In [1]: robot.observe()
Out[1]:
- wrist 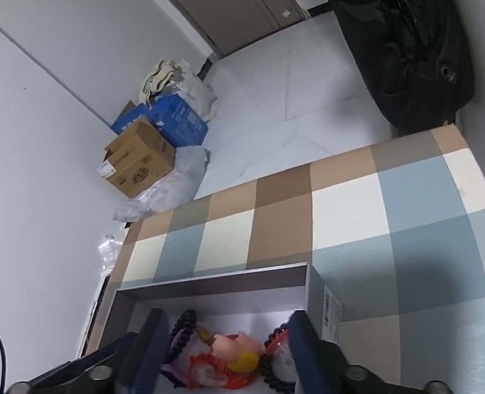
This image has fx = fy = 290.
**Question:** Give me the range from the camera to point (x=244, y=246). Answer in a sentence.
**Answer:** The distance from the camera to point (x=244, y=246) is 10.5 in.

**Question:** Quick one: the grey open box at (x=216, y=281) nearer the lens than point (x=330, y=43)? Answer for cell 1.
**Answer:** Yes

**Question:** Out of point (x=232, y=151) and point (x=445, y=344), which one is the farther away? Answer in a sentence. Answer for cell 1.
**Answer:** Out of point (x=232, y=151) and point (x=445, y=344), the one further from the camera is point (x=232, y=151).

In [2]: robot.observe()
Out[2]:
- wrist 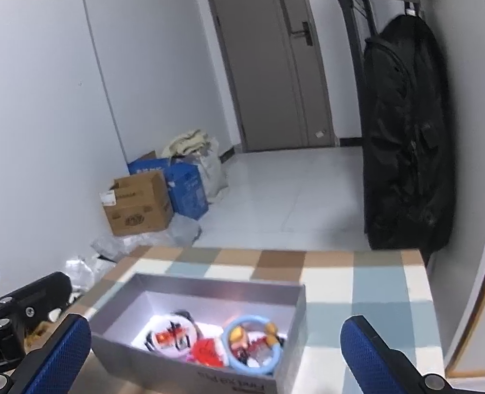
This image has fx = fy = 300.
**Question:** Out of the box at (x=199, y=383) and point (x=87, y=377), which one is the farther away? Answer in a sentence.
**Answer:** Between the box at (x=199, y=383) and point (x=87, y=377), the one lying at greater depth is point (x=87, y=377).

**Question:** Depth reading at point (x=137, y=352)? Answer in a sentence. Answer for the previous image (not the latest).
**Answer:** The distance between the lens and point (x=137, y=352) is 3.0 in.

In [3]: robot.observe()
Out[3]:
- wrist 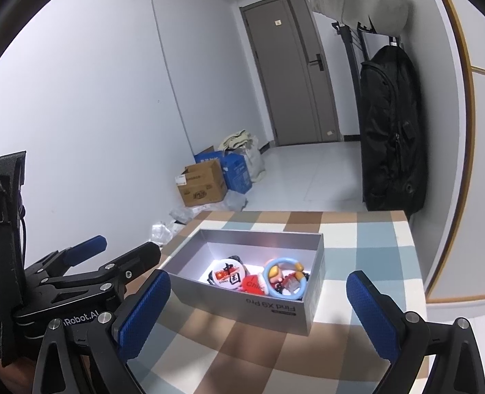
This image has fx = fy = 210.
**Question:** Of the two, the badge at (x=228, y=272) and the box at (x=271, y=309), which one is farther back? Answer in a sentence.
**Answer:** From the camera's viewpoint, the farther of the badge at (x=228, y=272) and the box at (x=271, y=309) is the badge.

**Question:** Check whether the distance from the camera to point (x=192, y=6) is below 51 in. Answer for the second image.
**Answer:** No

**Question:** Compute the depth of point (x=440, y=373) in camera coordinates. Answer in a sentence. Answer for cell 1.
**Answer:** Point (x=440, y=373) appears at a camera distance of 4.4 in.

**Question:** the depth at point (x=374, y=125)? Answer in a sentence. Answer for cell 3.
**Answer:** The z-distance from the camera to point (x=374, y=125) is 14.9 in.

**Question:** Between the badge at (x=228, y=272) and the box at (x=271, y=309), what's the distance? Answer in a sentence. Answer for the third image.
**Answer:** The vector from the badge at (x=228, y=272) to the box at (x=271, y=309) has a length of 3.8 in.

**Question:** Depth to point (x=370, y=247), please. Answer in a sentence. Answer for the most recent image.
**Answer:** From where the picture was taken, point (x=370, y=247) is about 9.9 in away.

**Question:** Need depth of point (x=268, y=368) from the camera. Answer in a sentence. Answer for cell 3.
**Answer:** The distance between the lens and point (x=268, y=368) is 5.9 in.

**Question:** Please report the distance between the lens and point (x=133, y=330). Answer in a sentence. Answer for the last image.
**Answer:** The range from the camera to point (x=133, y=330) is 2.4 in.

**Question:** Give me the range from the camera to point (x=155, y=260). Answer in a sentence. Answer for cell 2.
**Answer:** Point (x=155, y=260) is at a depth of 17.3 in.

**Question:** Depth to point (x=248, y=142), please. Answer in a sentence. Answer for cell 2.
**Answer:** Seen from the camera, point (x=248, y=142) lies at a depth of 107.4 in.

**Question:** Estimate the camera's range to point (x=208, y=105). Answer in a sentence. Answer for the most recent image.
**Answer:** The camera is separated from point (x=208, y=105) by 64.8 in.

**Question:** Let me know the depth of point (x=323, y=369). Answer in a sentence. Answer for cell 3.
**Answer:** The camera is separated from point (x=323, y=369) by 5.2 in.

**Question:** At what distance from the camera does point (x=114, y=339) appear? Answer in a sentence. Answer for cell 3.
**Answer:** Seen from the camera, point (x=114, y=339) lies at a depth of 2.0 in.

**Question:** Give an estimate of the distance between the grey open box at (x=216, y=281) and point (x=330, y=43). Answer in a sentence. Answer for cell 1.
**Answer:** The direct distance between the grey open box at (x=216, y=281) and point (x=330, y=43) works out to 66.6 in.

